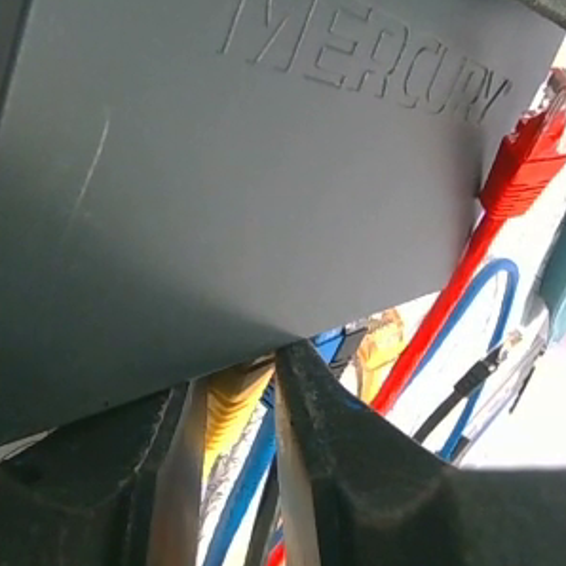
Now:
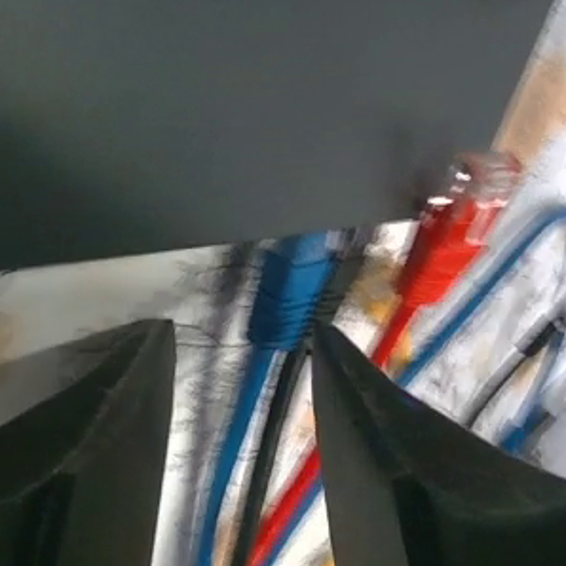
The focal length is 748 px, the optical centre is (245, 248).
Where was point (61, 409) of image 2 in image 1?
on the gripper
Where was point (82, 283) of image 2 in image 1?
hidden
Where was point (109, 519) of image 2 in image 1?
on the gripper
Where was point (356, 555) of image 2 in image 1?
on the gripper
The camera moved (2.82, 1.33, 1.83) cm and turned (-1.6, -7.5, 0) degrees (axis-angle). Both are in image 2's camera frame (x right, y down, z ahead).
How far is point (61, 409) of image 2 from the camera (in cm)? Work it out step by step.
Same point in image 1: it moves with the camera, so can't triangulate
Depth by eye ~ 9.6 cm
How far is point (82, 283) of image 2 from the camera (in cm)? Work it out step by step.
Same point in image 1: hidden, so can't triangulate
Depth by eye ~ 12.9 cm
